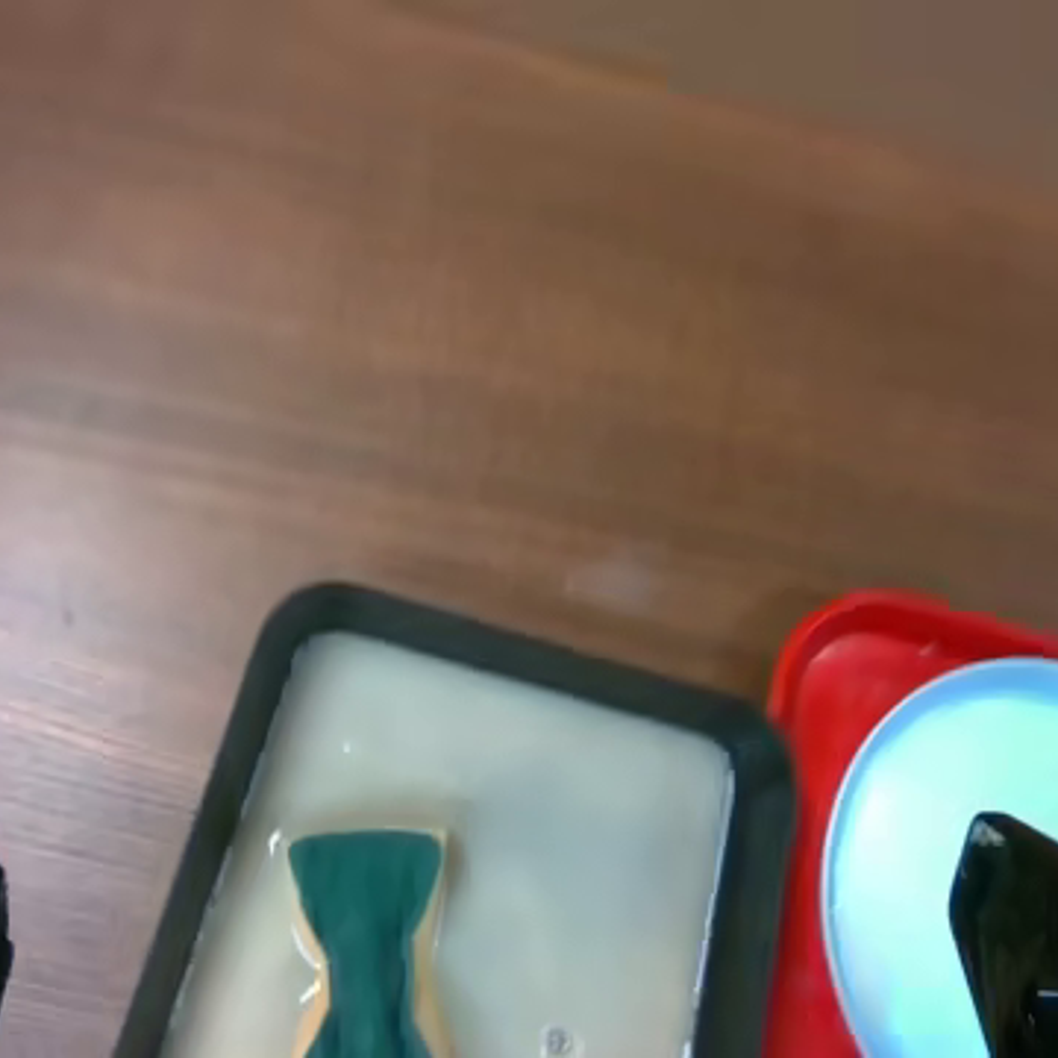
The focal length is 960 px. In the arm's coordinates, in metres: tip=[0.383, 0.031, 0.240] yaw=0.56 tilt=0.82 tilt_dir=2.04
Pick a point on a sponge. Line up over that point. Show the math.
Sponge: at (362, 927)
Going straight down, the gripper lands at: (408, 881)
Offset right in the picture ≈ -0.013 m
Offset up in the picture ≈ -0.014 m
Picture right, in the arm's axes = (cos(yaw), sin(yaw)) = (cos(0.56), sin(0.56)) = (0.847, 0.531)
Picture up, in the arm's axes = (-sin(yaw), cos(yaw)) = (-0.531, 0.847)
Move = offset right · picture right + offset up · picture up = -0.013 · (0.847, 0.531) + (-0.014) · (-0.531, 0.847) = (-0.004, -0.019) m
Goal = tip + move = (0.383, 0.031) + (-0.004, -0.019) = (0.379, 0.012) m
Distance to move = √((-0.004)² + (-0.019)²) = 0.019 m
Lined up to begin with (within 0.02 m)? 0.019 < 0.02, so yes
